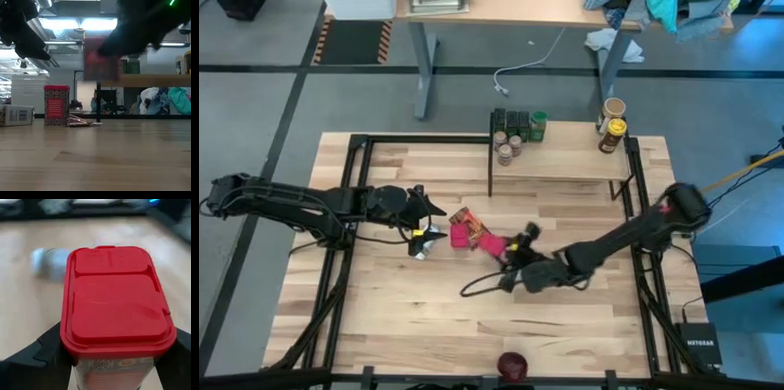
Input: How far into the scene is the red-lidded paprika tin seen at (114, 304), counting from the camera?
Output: About 8 centimeters
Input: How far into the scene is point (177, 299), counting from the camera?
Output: About 34 centimeters
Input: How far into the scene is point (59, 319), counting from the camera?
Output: About 27 centimeters
